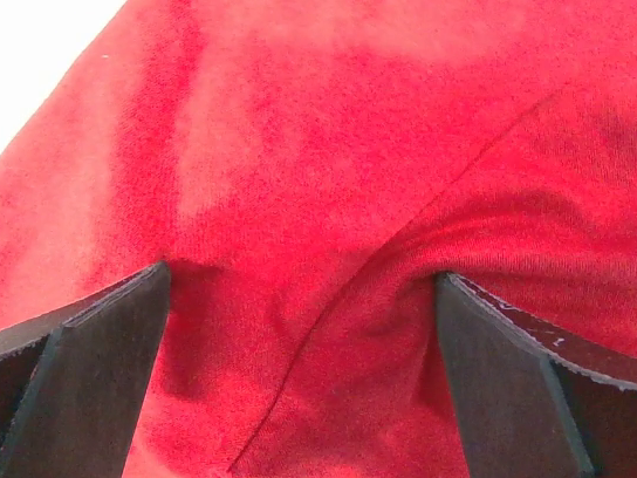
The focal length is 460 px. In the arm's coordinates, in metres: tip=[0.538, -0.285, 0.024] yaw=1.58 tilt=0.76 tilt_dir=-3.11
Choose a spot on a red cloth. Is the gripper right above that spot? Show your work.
Red cloth: at (321, 125)
Going straight down, the gripper lands at: (299, 277)
Error right in the picture ≈ 0.006 m
Error up in the picture ≈ 0.048 m
Picture right, in the arm's axes = (cos(yaw), sin(yaw)) = (cos(1.58), sin(1.58)) = (-0.009, 1.000)
Picture up, in the arm's axes = (-sin(yaw), cos(yaw)) = (-1.000, -0.009)
Move = error right · picture right + error up · picture up = 0.006 · (-0.009, 1.000) + 0.048 · (-1.000, -0.009) = (-0.048, 0.006) m
Target = tip + move = (0.538, -0.285) + (-0.048, 0.006) = (0.490, -0.279) m
Distance to move = √((-0.048)² + 0.006²) = 0.048 m
Lined up (within 0.02 m)? 0.048 ≥ 0.02, so no
